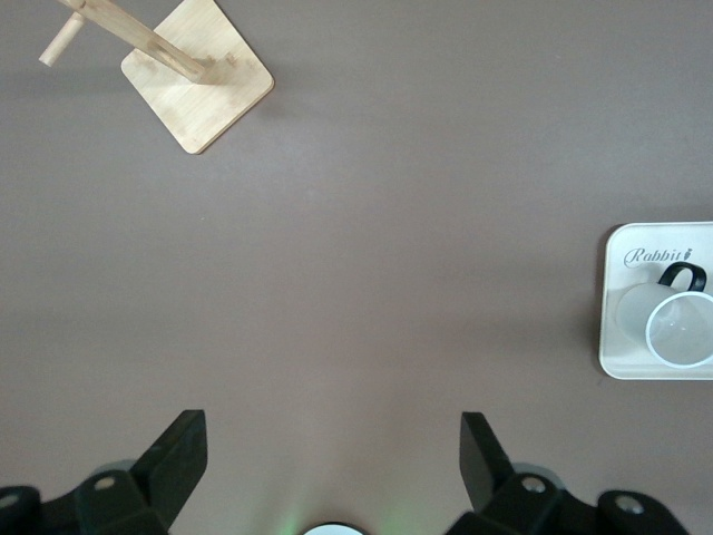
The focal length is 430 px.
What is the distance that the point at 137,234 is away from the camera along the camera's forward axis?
2.123ft

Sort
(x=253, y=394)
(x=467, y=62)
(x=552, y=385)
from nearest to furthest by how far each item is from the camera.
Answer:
1. (x=467, y=62)
2. (x=552, y=385)
3. (x=253, y=394)

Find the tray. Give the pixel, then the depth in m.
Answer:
[623, 354], 0.610 m

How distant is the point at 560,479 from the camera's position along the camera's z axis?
651mm

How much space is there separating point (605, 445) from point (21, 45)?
3.388 feet

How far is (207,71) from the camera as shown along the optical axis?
0.59m

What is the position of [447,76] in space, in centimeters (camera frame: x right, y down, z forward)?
(11.7, -26.3, 57.8)

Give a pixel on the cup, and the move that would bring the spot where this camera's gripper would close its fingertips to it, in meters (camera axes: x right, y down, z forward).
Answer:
(679,328), offset (0.460, 0.017, 0.439)

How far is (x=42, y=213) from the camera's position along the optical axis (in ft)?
2.15

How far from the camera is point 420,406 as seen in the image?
65.2 centimetres

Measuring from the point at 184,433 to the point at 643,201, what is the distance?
64.5 centimetres

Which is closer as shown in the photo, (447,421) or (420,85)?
(420,85)

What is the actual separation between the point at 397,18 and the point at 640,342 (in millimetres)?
529

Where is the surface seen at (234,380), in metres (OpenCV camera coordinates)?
(-0.195, 0.169, 0.670)

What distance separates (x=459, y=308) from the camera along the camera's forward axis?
2.048 feet

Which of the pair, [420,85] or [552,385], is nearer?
[420,85]

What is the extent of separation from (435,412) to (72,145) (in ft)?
2.20

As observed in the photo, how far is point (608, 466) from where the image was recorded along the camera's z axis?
0.64 m

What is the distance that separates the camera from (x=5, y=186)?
652 millimetres
